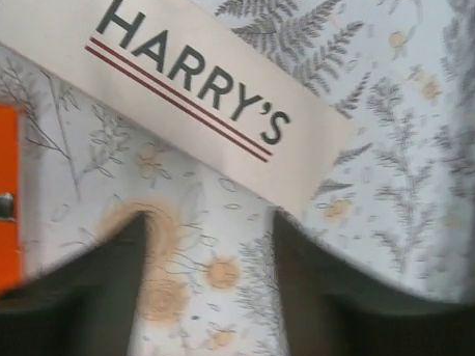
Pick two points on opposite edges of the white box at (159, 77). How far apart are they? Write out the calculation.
True size ≈ 5.6 cm
Endpoints: (133, 121), (202, 9)
Apparent size = sqrt((202 - 133)^2 + (121 - 9)^2) = 132 px
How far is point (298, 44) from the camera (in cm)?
22.3
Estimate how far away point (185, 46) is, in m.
0.17
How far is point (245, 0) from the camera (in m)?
0.21
